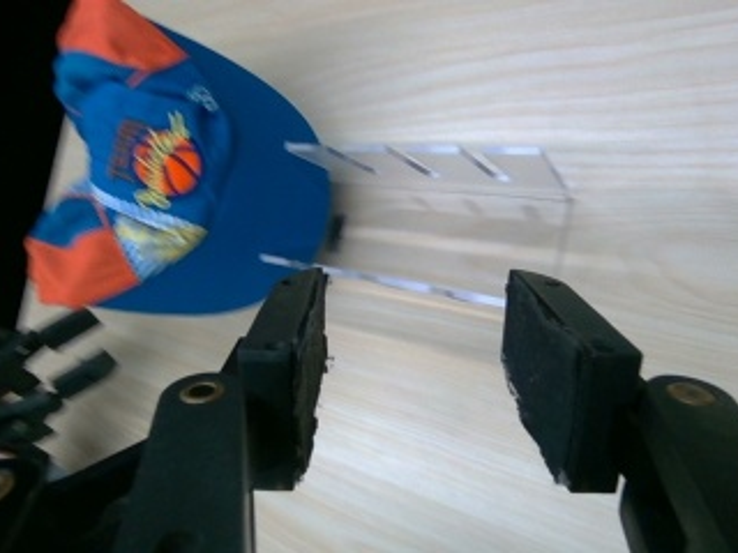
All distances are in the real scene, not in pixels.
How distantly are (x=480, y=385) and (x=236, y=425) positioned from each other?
22.6cm

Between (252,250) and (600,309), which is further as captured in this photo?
(252,250)

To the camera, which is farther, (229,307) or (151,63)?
(229,307)

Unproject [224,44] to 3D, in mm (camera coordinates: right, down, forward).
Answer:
(-123, -198, 427)

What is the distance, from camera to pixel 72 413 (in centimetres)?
47.3

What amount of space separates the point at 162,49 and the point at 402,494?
27.0 cm

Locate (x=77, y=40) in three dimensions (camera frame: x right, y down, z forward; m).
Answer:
(-0.148, -0.120, 0.252)

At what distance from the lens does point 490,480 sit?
0.262 m

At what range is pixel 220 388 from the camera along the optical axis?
7.1 cm

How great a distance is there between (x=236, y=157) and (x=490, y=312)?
0.157m

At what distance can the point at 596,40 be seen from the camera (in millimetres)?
263

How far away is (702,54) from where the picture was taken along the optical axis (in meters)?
0.236

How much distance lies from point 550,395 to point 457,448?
208mm

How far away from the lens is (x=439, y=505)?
10.83 inches

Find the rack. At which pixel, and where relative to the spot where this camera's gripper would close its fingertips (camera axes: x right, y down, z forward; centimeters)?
(437, 220), offset (3.1, -4.0, 18.5)

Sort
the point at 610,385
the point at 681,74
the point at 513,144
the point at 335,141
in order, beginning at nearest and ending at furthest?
the point at 610,385 < the point at 681,74 < the point at 513,144 < the point at 335,141

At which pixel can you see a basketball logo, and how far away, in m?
(181,164), 0.244 m

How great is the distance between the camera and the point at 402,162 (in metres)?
0.256

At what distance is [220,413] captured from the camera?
6.6 centimetres
